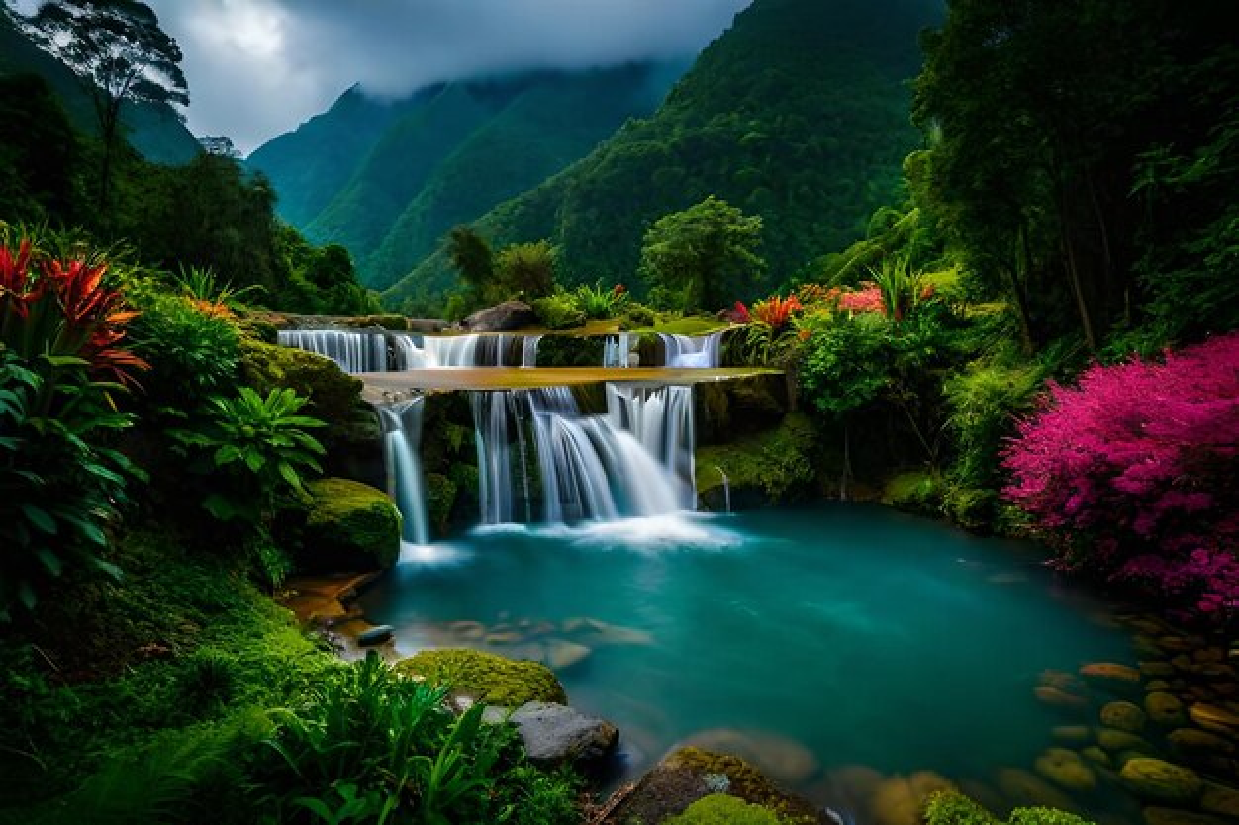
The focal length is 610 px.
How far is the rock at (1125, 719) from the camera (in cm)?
384.7
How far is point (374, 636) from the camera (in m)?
4.559
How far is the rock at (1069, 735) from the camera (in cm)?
375.1
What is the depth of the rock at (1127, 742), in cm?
360.2
